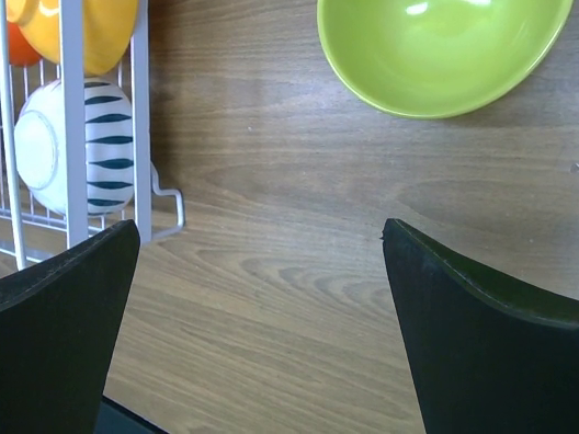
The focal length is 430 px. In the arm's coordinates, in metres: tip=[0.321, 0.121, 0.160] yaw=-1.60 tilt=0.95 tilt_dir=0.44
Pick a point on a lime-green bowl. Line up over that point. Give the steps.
Lime-green bowl: at (446, 7)
Spot straight below the gripper: (389, 191)
Offset right in the picture ≈ 0.038 m
Offset up in the picture ≈ 0.101 m
Picture right, in the arm's axes = (cos(yaw), sin(yaw)) = (cos(-1.60), sin(-1.60)) = (-0.029, -1.000)
Picture up, in the arm's axes = (-sin(yaw), cos(yaw)) = (1.000, -0.029)
Move = offset right × picture right + offset up × picture up = 0.038 × (-0.029, -1.000) + 0.101 × (1.000, -0.029) = (0.100, -0.041) m
Goal = tip + move = (0.321, 0.121) + (0.100, -0.041) = (0.421, 0.080) m
Length of the move = √(0.100² + (-0.041)²) = 0.108 m
Already lined up (within 0.02 m)? 0.108 ≥ 0.02, so no
